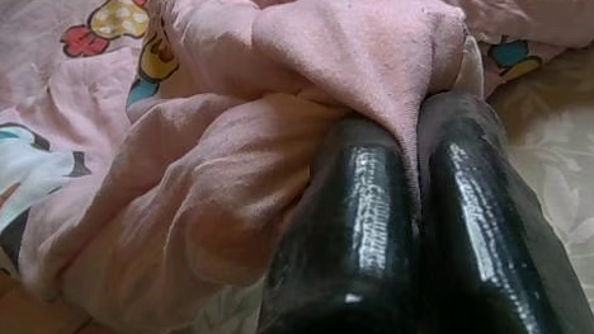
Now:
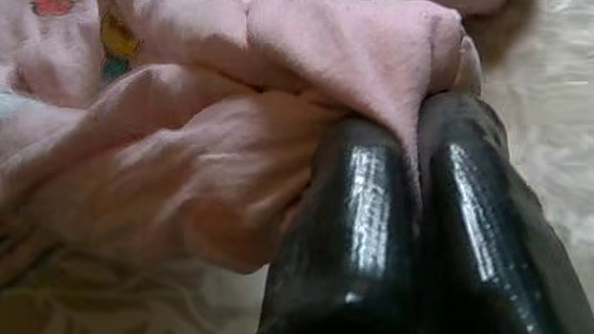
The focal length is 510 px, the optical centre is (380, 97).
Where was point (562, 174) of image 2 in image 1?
out of view
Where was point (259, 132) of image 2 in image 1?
moved
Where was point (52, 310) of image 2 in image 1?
out of view
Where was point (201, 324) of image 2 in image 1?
out of view
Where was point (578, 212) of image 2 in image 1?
out of view
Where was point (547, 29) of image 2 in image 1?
out of view
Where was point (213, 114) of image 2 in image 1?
moved
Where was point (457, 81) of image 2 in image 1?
on the gripper
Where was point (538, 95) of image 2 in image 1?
out of view
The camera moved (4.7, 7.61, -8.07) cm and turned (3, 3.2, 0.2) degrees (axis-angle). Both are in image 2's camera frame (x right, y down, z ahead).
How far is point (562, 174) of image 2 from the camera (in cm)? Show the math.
In image 1: out of view, so can't triangulate
Depth by eye ≈ 41.5 cm
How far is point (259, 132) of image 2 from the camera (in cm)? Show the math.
In image 1: it moved, so can't triangulate
Depth by eye ≈ 9.7 cm
